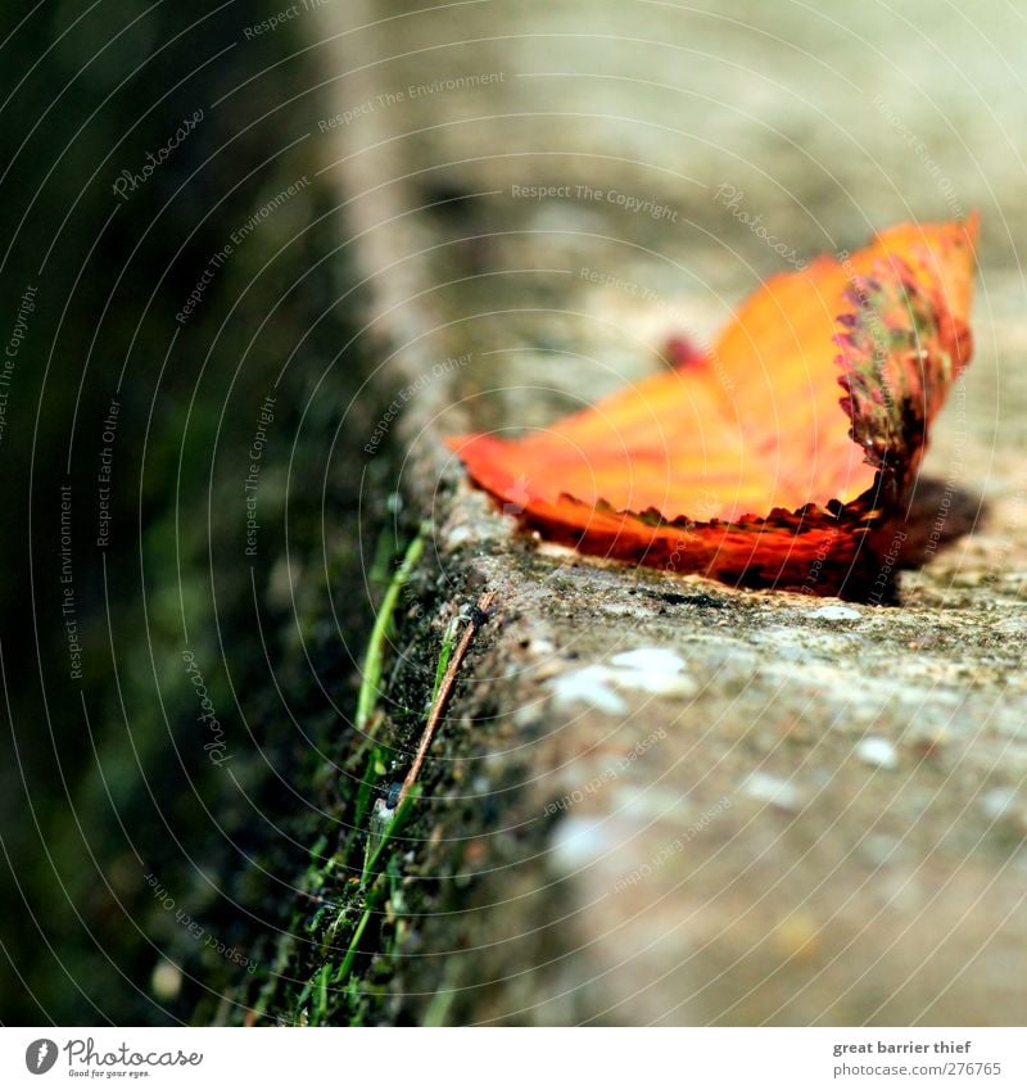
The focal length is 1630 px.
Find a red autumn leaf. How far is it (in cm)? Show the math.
Pixel: (763, 429)
Edges: (547, 537), (967, 321)
Apparent span = √((967 - 547)² + (537 - 321)²) = 472 px
Real span ≈ 5.2 cm
Depth = focal length × real span / apparent span = 1630 × 5.2 / 472 = 18.0 cm
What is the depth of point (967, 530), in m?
0.20
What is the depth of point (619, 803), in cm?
14.6
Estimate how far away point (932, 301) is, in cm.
17.9
